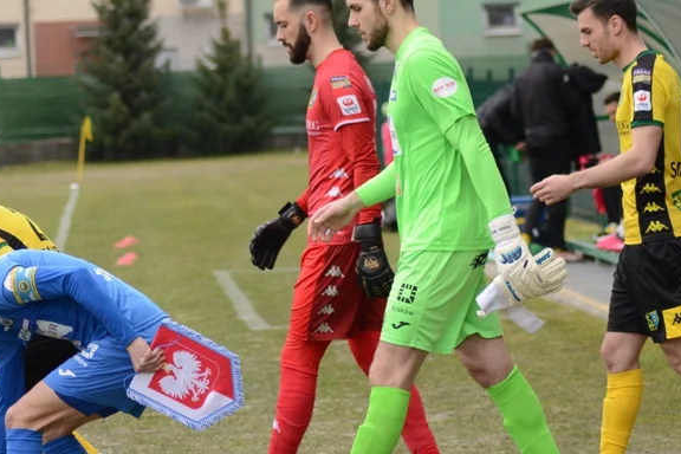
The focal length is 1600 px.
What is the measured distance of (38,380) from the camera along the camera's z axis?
6019 millimetres

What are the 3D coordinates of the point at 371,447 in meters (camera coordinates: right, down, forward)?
(0.11, 0.78, 5.68)

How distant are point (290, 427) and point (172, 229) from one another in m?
14.8

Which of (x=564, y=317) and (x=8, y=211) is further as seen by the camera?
(x=564, y=317)

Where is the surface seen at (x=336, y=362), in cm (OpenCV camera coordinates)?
(-3, 90, 1069)

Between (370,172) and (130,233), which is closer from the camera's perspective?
(370,172)

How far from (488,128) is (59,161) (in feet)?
83.8

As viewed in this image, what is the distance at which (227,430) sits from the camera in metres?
8.42

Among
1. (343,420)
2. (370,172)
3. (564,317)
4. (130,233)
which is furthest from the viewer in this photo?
(130,233)

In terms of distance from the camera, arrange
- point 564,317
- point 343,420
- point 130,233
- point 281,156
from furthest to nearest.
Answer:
point 281,156 > point 130,233 > point 564,317 > point 343,420

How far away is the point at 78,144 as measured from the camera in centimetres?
4042

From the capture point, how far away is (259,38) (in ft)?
137

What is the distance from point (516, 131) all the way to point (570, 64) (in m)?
1.39

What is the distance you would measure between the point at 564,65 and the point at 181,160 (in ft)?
72.9

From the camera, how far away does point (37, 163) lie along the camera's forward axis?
4058cm

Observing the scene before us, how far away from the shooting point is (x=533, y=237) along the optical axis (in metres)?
16.6

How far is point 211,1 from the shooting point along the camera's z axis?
41.5 metres

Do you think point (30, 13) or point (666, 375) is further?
point (30, 13)

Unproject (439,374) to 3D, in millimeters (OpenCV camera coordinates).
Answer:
(622, 926, 10076)

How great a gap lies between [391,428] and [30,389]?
4.43ft

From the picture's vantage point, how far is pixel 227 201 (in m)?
25.5

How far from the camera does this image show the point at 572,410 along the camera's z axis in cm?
859

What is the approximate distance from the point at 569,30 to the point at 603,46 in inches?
473
